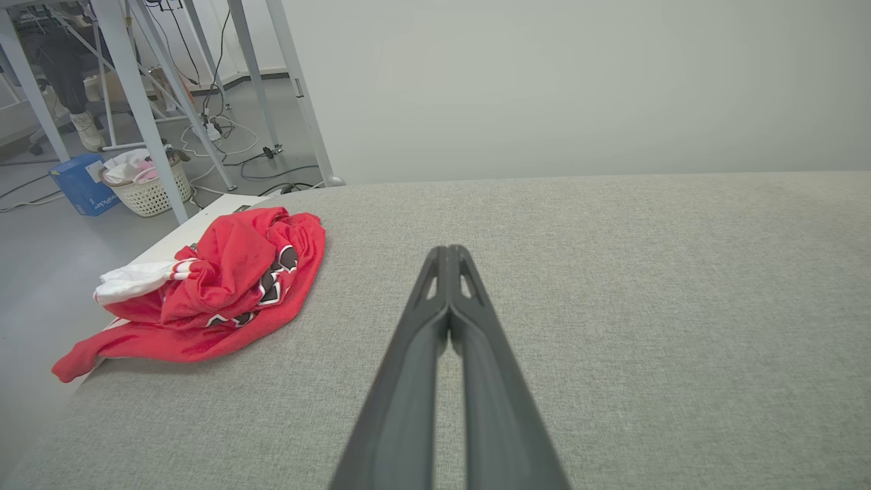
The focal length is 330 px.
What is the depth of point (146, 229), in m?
1.121
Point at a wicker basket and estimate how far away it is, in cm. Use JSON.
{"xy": [143, 196], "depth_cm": 111.3}
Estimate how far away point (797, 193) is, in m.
0.370
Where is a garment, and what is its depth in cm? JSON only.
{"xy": [209, 312], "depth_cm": 23.0}
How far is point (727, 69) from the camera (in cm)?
50.6
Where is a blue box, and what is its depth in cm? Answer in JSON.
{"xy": [92, 196], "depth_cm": 118.9}
